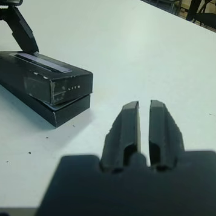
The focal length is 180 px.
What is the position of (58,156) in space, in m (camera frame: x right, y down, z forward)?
(-0.046, 0.046, 0.183)

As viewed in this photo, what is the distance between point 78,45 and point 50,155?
0.775 feet

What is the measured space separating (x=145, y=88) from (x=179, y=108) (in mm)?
63

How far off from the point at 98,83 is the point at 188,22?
1.576 feet

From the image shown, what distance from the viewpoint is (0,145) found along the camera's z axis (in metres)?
0.188

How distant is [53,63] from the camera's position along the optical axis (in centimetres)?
22.2

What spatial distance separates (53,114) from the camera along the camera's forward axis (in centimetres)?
19.9

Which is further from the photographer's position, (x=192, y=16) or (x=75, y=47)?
(x=192, y=16)

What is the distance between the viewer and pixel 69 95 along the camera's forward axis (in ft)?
0.651

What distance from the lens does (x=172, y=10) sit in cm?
253.5

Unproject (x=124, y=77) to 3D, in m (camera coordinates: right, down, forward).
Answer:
(0.028, -0.051, 0.296)

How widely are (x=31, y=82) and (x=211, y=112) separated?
24.0 cm

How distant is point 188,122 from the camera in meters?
0.232

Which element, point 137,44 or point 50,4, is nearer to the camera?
point 137,44

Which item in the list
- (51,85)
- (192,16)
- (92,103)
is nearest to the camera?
(51,85)

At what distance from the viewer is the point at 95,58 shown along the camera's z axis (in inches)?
12.97

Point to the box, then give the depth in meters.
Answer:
(61, 113), 0.205 meters

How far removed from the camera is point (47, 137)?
198mm
